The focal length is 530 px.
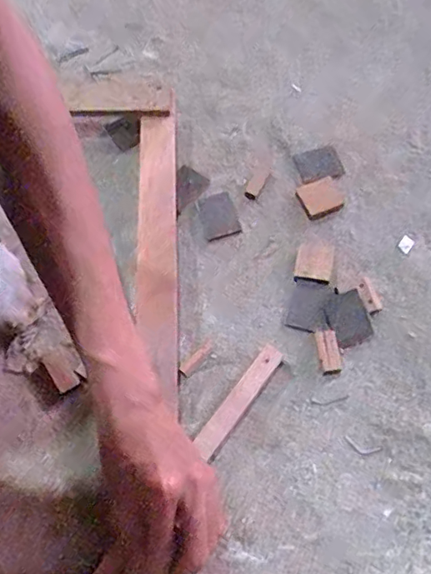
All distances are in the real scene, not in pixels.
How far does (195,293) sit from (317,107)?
26.1cm

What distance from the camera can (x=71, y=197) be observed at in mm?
372

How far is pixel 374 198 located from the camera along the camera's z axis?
1.802ft

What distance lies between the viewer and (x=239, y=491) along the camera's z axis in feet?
1.391

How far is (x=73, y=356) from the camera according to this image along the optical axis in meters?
0.479

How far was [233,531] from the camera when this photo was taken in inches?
16.16

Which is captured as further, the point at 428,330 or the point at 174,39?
the point at 174,39

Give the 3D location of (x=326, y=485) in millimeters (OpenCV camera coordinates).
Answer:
(94, 168, 428)

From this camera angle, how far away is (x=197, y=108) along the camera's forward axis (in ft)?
1.983

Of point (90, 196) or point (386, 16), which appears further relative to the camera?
point (386, 16)

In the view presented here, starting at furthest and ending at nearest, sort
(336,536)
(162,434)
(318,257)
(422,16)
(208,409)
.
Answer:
(422,16)
(318,257)
(208,409)
(336,536)
(162,434)

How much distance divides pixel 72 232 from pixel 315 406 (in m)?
0.251

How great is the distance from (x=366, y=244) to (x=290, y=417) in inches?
7.52

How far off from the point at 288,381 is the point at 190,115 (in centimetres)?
31.5

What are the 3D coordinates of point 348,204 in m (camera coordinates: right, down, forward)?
(0.136, -0.082, 0.547)

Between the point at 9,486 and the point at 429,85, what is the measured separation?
23.43 inches

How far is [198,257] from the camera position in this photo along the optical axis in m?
0.530

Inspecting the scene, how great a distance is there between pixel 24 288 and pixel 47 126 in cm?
19.6

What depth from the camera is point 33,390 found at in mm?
468

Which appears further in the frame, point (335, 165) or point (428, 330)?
point (335, 165)

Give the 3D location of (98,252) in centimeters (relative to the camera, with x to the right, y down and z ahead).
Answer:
(-8.4, -2.3, 38.9)

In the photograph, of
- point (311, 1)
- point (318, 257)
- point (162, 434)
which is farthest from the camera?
point (311, 1)

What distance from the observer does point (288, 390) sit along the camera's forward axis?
466 mm
